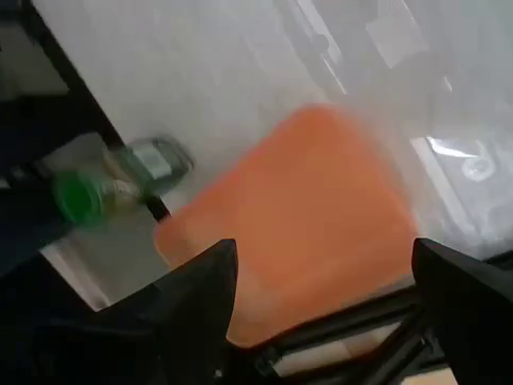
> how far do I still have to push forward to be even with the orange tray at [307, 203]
about 196 mm
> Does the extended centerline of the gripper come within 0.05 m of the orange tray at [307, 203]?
no
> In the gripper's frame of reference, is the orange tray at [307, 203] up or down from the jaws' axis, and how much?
down 63 mm
